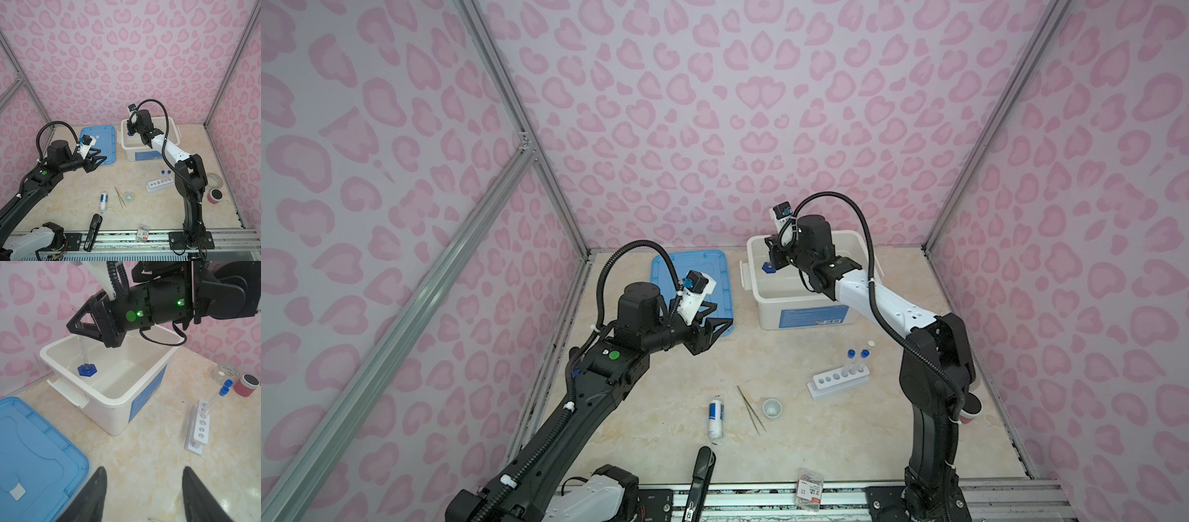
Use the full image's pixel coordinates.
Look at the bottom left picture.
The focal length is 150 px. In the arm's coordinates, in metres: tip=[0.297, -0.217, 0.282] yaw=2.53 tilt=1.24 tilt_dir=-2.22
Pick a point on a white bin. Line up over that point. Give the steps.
White bin: at (116, 416)
Going straight down, the gripper lands at: (126, 520)
Error right in the image ≈ -0.036 m
Error up in the image ≈ 0.153 m
Image right, in the arm's axes = (cos(yaw), sin(yaw)) = (cos(2.53), sin(2.53)) = (-0.819, 0.574)
Image up, in the arm's axes = (-sin(yaw), cos(yaw)) = (-0.574, -0.819)
Move = error right × image right + error up × image up = -0.036 × (-0.819, 0.574) + 0.153 × (-0.574, -0.819) = (-0.058, -0.146) m
New position = tip + move = (0.297, -0.217) + (-0.058, -0.146) = (0.239, -0.363) m
Length of the move = √((-0.058)² + (-0.146)²) = 0.157 m
Lined up before the move (within 0.02 m)? 0.157 ≥ 0.02, so no
